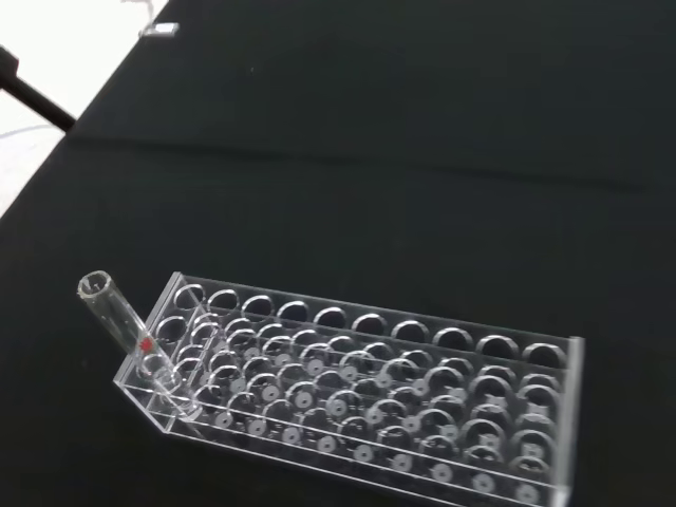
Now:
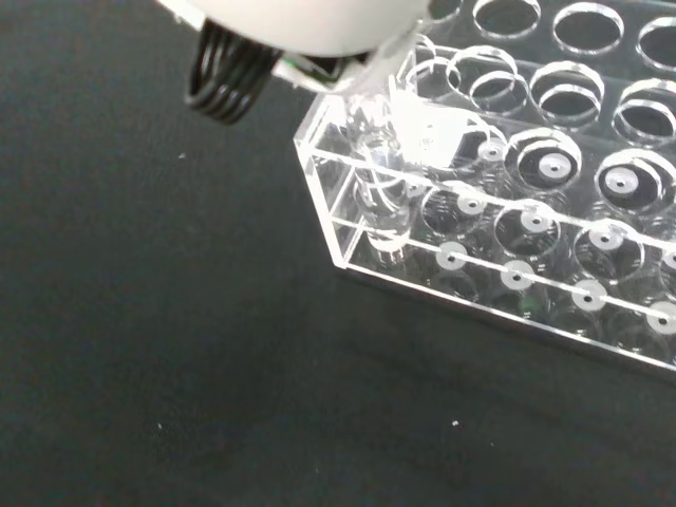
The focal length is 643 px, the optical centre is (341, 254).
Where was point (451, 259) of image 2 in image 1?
[225, 423]
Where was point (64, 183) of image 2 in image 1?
[13, 392]
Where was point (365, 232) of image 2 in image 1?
[181, 411]
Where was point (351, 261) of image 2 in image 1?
[171, 430]
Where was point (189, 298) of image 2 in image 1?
[81, 458]
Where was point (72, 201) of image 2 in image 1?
[17, 403]
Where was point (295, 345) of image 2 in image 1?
[137, 482]
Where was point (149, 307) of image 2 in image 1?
[58, 466]
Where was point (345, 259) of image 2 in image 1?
[167, 429]
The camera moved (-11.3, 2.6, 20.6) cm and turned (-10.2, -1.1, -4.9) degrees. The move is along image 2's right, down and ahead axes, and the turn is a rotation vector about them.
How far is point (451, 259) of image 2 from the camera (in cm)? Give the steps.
Same point in image 1: (225, 423)
Lens distortion: small
Without the rotation = (225, 423) rotated by (10.2, 1.1, 4.9) degrees = (232, 295)
Disparity in x = 232 - 451 = -219 px
Pixels from centre = 232 - 341 = -109 px
Depth = (focal length * move right - pixels from centre * move ahead) / disparity = (643 * (-11.3) - (-109) * 20.6) / (-219) = (-7265.9 - (-2245.4)) / (-219) = -5020.5 / (-219) = 22.9 cm
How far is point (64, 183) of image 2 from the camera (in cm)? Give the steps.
Same point in image 1: (13, 392)
Lens distortion: small
Without the rotation = (13, 392) rotated by (10.2, 1.1, 4.9) degrees = (29, 248)
Disparity in y = 248 - 183 = 65 px
Pixels from centre = 248 - 254 = -6 px
Depth = (focal length * move down - pixels from centre * move ahead) / disparity = (643 * 2.6 - (-6) * 20.6) / 65 = (1671.8 - (-123.6)) / 65 = 1795.4 / 65 = 27.6 cm
